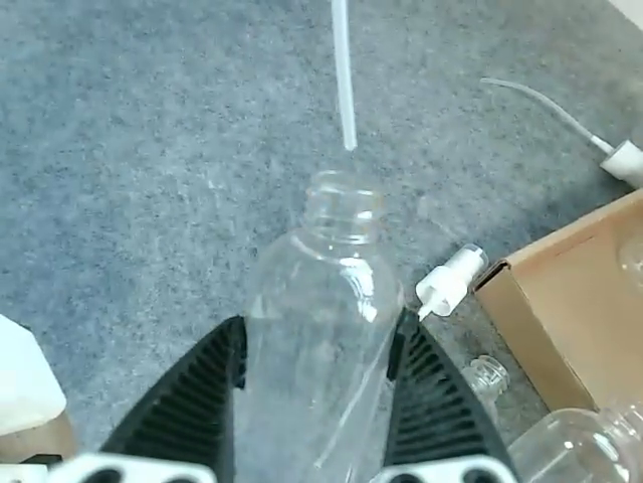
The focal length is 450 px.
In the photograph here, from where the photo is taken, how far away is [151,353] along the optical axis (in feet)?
0.738

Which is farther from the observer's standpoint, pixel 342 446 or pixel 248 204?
pixel 248 204

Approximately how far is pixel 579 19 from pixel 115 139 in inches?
15.14

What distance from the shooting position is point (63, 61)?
0.983 ft

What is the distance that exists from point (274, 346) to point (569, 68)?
350 millimetres

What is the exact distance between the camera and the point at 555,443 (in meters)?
0.226

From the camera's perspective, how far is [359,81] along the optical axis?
324 millimetres

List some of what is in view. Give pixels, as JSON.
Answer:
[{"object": "clear bottle", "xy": [323, 262]}, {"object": "thin tube", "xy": [344, 90]}]

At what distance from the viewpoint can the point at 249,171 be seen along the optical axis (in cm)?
27.9

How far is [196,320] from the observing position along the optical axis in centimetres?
23.5

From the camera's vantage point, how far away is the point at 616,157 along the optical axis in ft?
0.988

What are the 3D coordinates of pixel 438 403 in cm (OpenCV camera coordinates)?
(2.2, 3.3, 9.3)

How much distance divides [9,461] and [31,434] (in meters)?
0.013

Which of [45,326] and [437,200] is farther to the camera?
[437,200]

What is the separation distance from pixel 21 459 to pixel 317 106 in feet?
0.830

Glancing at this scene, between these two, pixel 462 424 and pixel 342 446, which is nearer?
pixel 462 424

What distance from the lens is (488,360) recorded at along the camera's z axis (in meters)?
0.245

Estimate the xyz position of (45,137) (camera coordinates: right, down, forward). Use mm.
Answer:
(-172, -63, 272)
